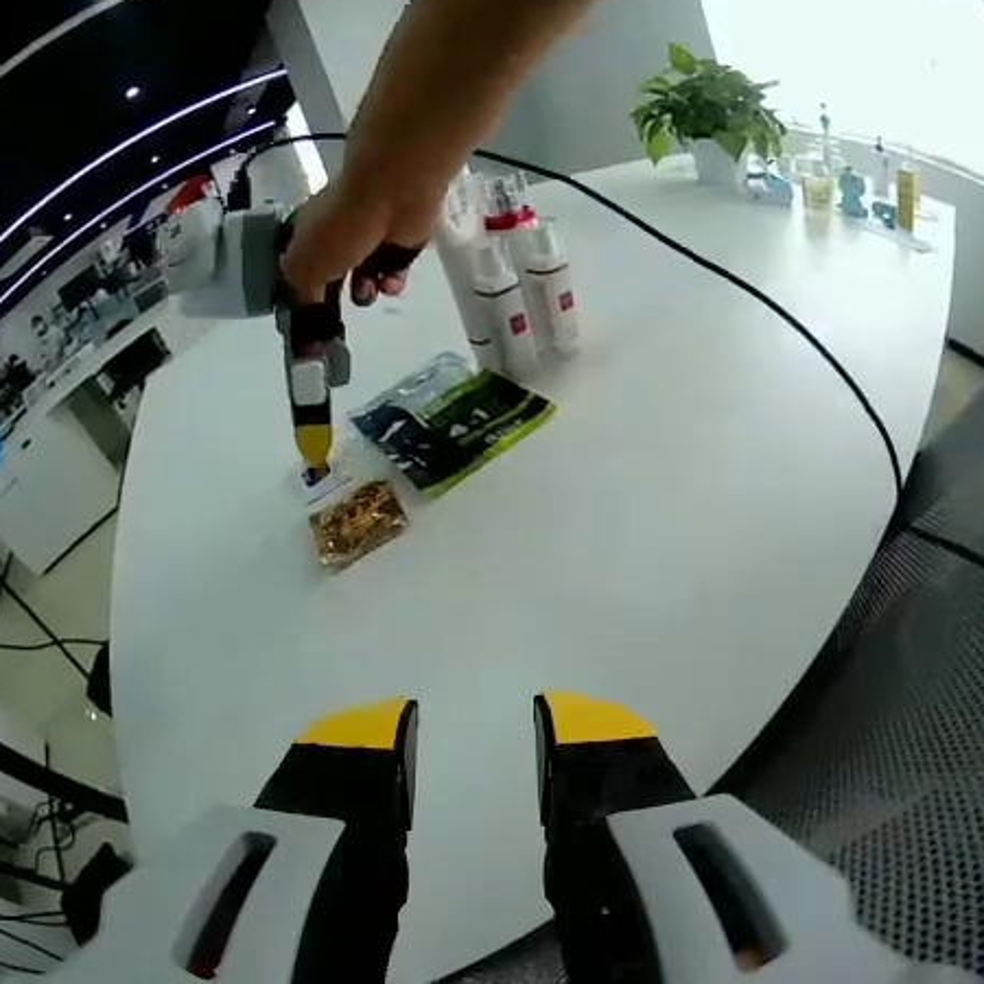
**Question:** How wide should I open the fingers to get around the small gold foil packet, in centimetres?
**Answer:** Close to 6.3 cm.

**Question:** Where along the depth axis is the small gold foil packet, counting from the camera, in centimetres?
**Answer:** It's roughly 30.3 cm from the lens.

